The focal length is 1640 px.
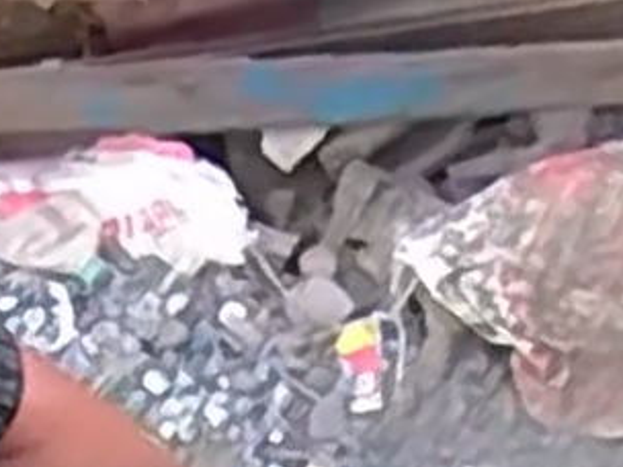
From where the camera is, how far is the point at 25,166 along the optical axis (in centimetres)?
182.7

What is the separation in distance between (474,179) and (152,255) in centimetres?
37.0

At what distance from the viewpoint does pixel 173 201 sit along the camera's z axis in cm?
178.9

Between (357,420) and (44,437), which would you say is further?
(357,420)

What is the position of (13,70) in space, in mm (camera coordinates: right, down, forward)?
(-303, -166, 1703)

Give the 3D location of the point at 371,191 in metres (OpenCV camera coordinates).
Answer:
(0.067, -0.046, 1.808)

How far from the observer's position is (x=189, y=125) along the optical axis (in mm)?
1797

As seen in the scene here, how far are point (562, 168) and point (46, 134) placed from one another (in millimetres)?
553

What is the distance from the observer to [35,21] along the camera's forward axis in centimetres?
172.8

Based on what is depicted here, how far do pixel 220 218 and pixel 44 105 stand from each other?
0.217 m

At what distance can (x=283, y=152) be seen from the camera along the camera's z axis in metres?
1.819

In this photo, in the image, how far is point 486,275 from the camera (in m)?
1.648

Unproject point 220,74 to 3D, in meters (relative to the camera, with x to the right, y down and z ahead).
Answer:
(-0.095, -0.167, 1.746)

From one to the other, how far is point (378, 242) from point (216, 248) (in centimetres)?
17.4

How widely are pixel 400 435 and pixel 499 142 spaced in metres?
0.448

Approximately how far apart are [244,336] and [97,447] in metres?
1.031

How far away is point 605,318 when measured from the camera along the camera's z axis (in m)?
1.714

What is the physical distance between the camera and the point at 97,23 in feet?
5.682

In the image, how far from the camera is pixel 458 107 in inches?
69.33
